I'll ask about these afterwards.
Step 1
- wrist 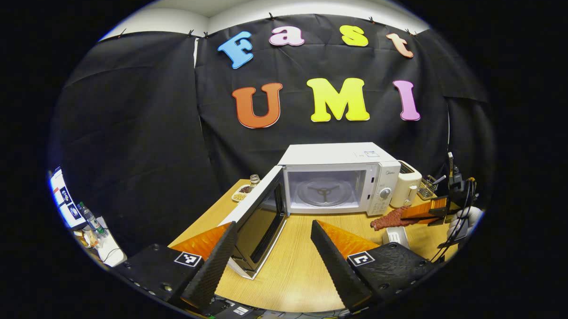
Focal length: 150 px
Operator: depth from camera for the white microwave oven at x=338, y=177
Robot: Around 0.674 metres.
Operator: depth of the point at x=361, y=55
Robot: Around 0.620 metres.
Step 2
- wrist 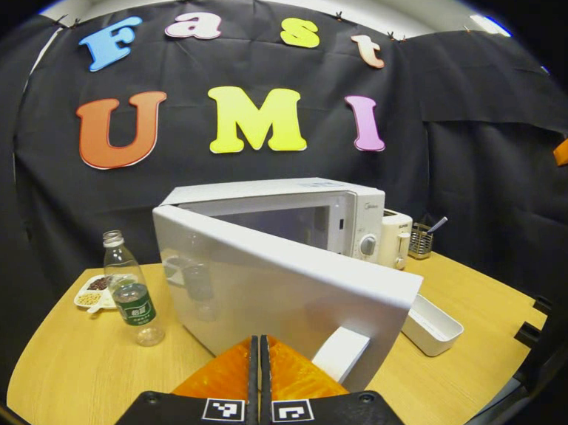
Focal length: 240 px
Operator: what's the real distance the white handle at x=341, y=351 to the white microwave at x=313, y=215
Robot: Around 0.383 metres.
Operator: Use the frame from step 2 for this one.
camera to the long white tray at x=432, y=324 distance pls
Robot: Around 0.317 metres.
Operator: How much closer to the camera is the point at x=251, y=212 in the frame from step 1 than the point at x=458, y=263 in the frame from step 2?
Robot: 0.296 metres.
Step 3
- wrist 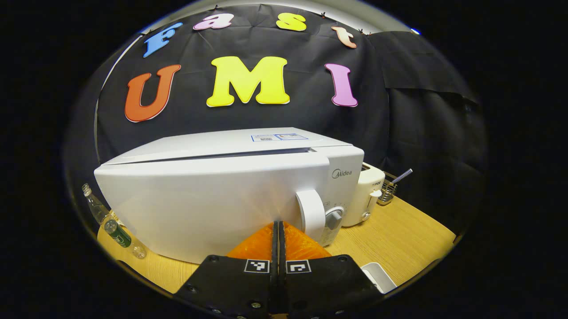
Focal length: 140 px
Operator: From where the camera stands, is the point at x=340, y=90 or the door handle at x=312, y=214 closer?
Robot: The door handle at x=312, y=214.
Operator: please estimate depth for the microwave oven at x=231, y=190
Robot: Around 0.112 metres.
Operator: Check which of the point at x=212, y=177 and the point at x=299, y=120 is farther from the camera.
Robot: The point at x=299, y=120.
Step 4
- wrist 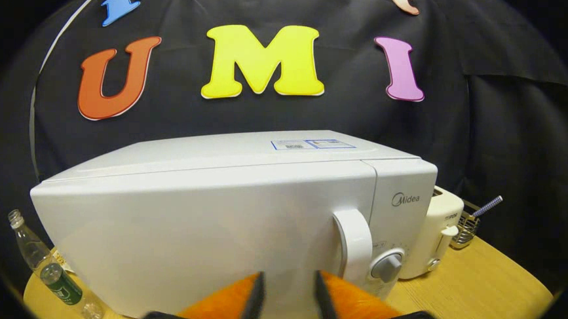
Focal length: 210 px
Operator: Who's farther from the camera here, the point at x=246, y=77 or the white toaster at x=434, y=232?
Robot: The point at x=246, y=77.
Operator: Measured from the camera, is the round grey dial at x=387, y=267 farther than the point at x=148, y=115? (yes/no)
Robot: No.
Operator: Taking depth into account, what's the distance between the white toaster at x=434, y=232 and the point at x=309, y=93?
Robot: Around 0.513 metres.
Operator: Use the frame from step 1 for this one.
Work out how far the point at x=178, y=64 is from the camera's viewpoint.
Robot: Around 0.592 metres.
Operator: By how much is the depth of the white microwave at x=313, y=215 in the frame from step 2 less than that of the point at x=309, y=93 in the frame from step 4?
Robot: 0.107 metres.
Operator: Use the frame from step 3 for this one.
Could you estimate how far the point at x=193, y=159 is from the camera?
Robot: Around 0.109 metres.
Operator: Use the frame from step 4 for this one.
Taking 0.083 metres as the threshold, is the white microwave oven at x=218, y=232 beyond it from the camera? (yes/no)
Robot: Yes.
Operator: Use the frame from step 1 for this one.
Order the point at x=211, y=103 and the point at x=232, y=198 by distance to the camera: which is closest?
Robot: The point at x=232, y=198.
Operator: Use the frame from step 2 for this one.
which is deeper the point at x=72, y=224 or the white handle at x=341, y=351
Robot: The point at x=72, y=224.
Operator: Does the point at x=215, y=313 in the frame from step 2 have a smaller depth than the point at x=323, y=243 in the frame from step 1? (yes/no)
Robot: No.
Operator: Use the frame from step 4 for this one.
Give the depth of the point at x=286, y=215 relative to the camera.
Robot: Around 0.131 metres.
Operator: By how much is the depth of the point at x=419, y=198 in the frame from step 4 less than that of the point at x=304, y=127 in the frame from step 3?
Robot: 0.462 metres.
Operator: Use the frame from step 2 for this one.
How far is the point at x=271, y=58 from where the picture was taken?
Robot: Around 0.749 metres.
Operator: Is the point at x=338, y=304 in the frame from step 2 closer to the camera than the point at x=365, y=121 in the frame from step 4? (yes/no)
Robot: Yes.
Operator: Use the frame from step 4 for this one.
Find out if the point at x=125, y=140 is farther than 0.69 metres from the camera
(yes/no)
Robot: No.
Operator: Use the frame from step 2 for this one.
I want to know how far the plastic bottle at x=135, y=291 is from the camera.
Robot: Around 0.266 metres.
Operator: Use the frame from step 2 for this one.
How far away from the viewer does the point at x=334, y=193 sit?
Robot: Around 0.412 metres.
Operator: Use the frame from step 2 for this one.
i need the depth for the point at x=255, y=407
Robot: Around 0.057 metres.
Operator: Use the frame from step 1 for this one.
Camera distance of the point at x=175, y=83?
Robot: Around 0.623 metres.
